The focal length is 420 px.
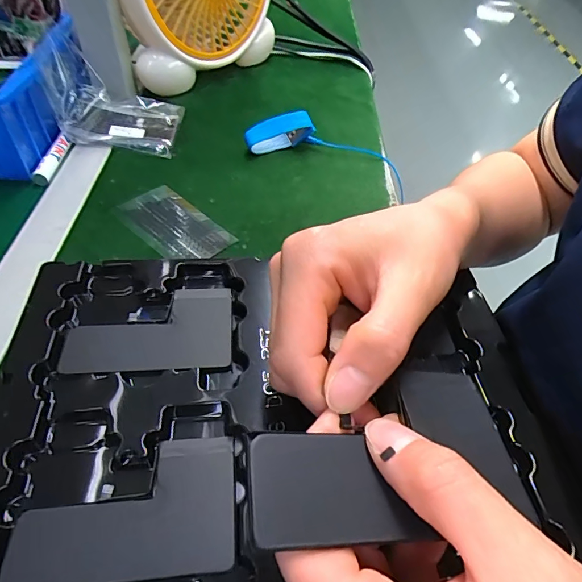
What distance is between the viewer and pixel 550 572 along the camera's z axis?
0.10 meters

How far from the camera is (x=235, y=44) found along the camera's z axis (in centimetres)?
54.5

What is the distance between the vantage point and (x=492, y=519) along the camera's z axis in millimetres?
108

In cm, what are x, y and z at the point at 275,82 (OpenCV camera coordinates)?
(-2.1, -28.2, 57.3)

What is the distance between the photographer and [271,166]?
0.45 meters

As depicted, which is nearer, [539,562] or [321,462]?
[539,562]

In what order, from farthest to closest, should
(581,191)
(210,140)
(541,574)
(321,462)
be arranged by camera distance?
(210,140) > (581,191) > (321,462) > (541,574)

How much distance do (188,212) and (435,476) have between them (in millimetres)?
324

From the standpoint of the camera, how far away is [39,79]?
0.39 m

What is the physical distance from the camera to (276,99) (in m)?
0.56

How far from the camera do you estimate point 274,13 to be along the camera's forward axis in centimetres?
59.0

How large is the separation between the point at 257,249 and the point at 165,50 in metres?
0.29

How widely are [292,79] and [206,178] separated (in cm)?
25.2

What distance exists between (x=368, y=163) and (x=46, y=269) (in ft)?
1.09

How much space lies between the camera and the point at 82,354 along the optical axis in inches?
9.46

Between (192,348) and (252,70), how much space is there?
1.580 ft

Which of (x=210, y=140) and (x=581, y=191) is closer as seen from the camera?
(x=581, y=191)

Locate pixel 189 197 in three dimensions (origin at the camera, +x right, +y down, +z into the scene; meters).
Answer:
(-0.096, -0.089, 0.401)

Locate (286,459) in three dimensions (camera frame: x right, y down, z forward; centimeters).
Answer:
(-0.1, 5.2, 12.9)

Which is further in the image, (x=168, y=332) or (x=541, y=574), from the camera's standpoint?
(x=168, y=332)

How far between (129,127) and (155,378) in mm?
324

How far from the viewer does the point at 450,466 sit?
11.7cm

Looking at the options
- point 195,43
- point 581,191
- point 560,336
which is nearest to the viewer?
point 560,336
